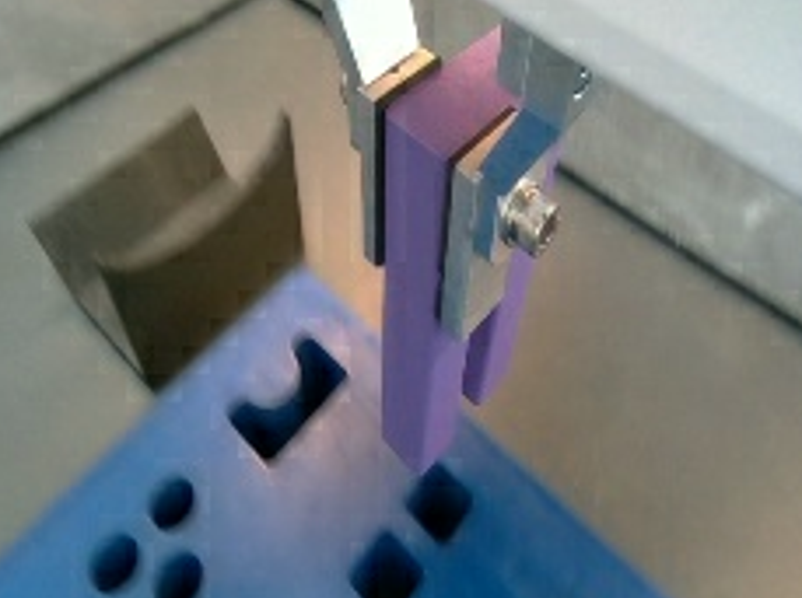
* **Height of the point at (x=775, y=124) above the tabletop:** 216 mm
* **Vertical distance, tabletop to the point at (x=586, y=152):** 16 mm
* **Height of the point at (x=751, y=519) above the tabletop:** 0 mm
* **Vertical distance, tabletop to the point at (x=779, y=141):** 215 mm
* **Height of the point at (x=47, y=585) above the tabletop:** 49 mm
